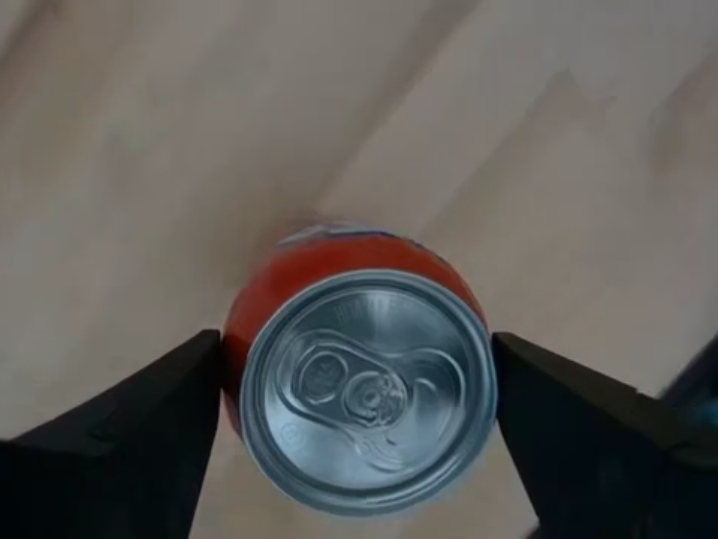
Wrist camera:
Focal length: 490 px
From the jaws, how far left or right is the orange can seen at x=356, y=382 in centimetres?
0.3cm to the left
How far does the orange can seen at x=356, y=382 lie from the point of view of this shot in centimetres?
9.9cm
